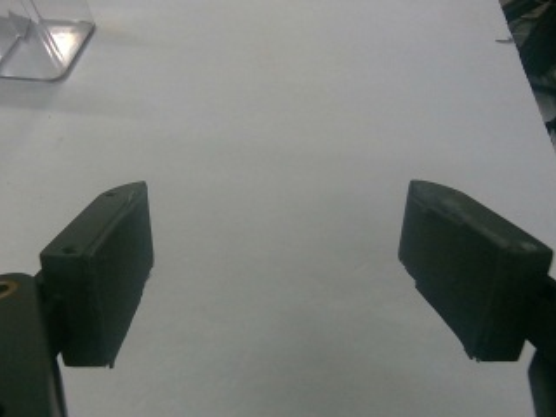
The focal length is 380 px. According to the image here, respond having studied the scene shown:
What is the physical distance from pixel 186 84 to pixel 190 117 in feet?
0.09

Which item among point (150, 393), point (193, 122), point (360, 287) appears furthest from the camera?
point (193, 122)

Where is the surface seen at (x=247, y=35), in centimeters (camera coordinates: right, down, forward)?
(-1.9, -10.6, 23.1)

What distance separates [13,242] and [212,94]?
0.12 metres

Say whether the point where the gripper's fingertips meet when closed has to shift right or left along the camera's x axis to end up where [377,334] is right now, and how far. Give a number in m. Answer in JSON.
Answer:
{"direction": "right", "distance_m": 0.035}

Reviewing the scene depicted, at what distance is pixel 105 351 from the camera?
73mm

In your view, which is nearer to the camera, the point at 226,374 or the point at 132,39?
the point at 226,374

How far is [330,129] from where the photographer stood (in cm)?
19.1

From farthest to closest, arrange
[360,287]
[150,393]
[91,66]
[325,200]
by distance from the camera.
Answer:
[91,66], [325,200], [360,287], [150,393]

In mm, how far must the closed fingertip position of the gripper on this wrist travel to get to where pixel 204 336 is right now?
53

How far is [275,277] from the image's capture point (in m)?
0.15

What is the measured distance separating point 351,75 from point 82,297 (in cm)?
18.8

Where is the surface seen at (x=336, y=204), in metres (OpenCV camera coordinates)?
(0.025, -0.002, 0.167)

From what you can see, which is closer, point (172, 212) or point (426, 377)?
point (426, 377)

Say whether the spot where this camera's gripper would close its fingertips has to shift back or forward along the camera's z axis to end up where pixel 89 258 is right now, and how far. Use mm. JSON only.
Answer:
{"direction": "back", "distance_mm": 46}

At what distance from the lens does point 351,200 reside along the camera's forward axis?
16.9 centimetres

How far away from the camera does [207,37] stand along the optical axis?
0.753 feet

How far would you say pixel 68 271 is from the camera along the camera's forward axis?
0.07m

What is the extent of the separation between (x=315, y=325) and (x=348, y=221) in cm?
4.7

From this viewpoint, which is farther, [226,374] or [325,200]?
[325,200]

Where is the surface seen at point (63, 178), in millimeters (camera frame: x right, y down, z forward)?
(-101, -14, 170)

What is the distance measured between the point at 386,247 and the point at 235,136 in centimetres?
8.8

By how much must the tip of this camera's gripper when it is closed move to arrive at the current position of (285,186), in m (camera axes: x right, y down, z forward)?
(0.003, -0.016, 0.059)

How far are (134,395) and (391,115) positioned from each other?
17.0cm

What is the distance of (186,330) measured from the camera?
136mm

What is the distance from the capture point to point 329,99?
20.2 cm

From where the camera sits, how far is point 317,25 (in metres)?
0.24
